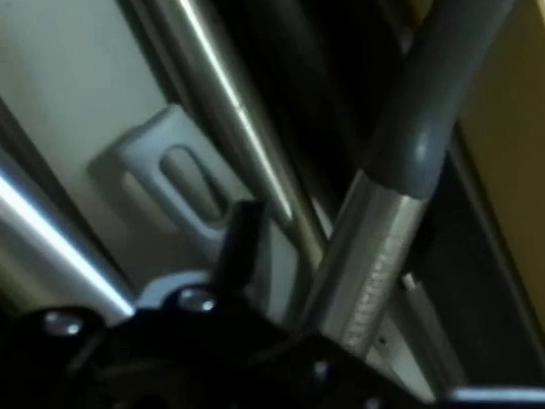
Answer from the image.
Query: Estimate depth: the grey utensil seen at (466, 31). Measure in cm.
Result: 16.2 cm
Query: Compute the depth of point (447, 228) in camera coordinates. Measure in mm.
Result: 249 mm
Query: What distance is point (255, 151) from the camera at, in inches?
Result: 8.4 in
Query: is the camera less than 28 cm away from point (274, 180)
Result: yes
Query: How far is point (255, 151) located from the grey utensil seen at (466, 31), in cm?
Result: 7.4 cm
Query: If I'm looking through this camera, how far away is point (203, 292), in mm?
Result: 118 mm
